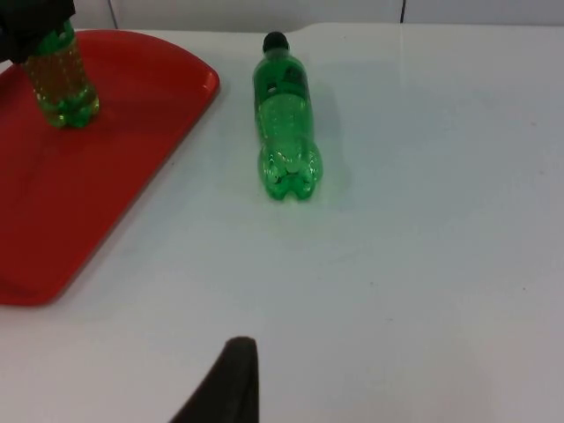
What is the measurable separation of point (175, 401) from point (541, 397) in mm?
259

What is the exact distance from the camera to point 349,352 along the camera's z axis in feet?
1.340

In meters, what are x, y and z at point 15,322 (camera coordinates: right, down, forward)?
(-0.216, 0.078, 0.442)

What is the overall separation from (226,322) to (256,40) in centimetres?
41.7

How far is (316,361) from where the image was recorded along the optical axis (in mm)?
405

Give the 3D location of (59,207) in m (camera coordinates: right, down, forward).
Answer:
(-0.212, -0.019, 0.519)

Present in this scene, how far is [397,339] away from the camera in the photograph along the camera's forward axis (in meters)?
0.414

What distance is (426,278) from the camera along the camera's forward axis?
448 mm

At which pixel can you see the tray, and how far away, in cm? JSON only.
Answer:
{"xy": [80, 195], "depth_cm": 52.8}

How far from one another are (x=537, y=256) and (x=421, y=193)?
11.3 cm

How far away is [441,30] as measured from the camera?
2.281 ft

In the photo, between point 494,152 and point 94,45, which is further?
point 94,45

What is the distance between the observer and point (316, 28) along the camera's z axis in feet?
2.336

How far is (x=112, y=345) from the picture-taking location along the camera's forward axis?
42.3 cm

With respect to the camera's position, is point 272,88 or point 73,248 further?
point 272,88

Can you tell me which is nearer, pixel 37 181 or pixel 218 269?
pixel 218 269

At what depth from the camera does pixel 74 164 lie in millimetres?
558

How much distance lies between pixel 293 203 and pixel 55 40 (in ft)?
0.902
